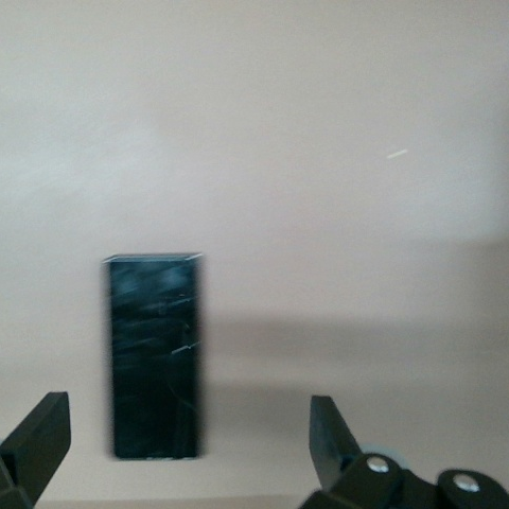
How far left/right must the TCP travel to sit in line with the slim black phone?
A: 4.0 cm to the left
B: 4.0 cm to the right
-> A
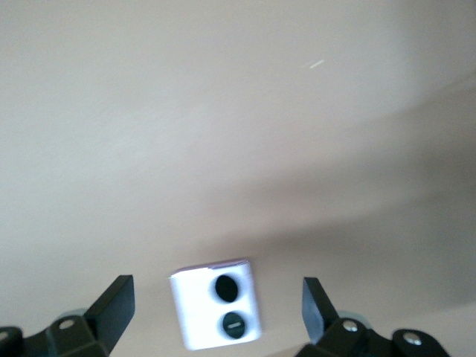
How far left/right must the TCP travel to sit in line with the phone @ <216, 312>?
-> 1.3 cm to the left.
